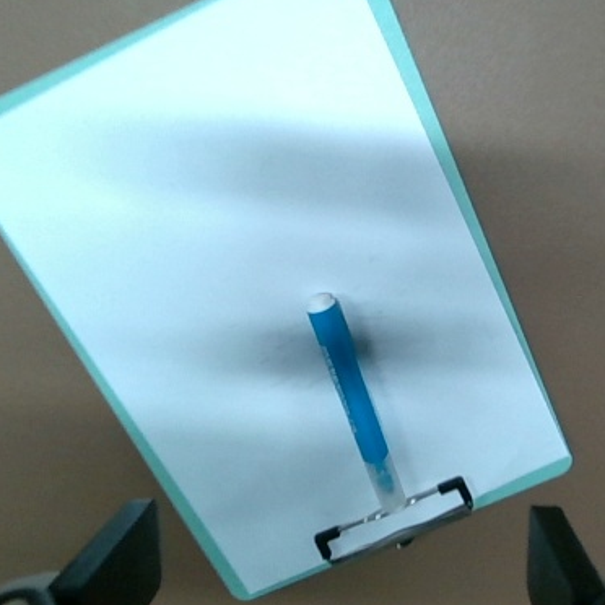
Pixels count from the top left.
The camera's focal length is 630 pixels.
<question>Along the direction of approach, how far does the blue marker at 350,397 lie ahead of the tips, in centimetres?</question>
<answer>16.9 cm</answer>
